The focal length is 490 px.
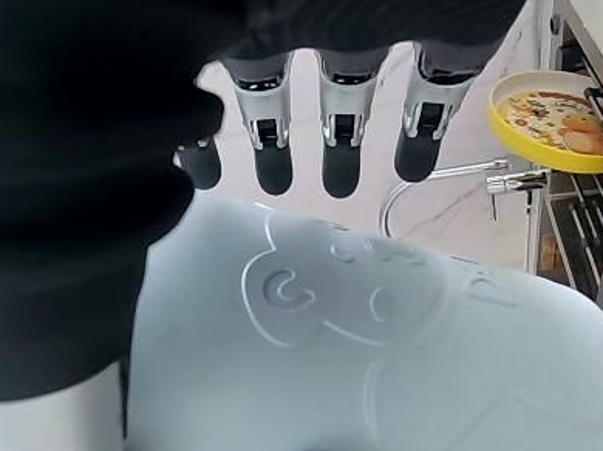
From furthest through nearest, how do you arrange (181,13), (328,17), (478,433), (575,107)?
(575,107) → (478,433) → (328,17) → (181,13)

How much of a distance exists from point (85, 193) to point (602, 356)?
0.117m

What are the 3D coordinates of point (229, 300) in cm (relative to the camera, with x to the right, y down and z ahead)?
(-1.7, 1.8, 11.5)

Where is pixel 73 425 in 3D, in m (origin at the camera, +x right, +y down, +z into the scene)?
(-0.037, 0.032, 0.076)

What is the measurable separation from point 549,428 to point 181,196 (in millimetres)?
95

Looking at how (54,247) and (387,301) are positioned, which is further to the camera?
(387,301)

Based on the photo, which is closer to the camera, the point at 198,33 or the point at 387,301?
the point at 198,33

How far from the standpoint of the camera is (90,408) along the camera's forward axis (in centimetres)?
7.7

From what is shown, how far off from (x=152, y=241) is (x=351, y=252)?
0.063m

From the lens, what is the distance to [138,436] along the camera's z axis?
10.8 centimetres

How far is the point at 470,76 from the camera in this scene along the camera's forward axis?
125 millimetres

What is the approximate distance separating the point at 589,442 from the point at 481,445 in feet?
0.078

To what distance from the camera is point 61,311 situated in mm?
67

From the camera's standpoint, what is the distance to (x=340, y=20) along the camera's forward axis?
0.083 meters

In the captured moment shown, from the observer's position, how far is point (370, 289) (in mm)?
119

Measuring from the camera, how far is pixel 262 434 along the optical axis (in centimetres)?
10.5

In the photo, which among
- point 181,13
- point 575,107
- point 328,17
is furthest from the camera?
point 575,107

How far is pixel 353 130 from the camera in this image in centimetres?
15.7

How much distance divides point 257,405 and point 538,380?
65 millimetres

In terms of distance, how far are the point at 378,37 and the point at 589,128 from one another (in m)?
0.532

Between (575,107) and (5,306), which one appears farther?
(575,107)

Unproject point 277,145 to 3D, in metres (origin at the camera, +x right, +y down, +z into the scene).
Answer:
(-0.008, -0.027, 0.171)

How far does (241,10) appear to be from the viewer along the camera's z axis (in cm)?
6.8
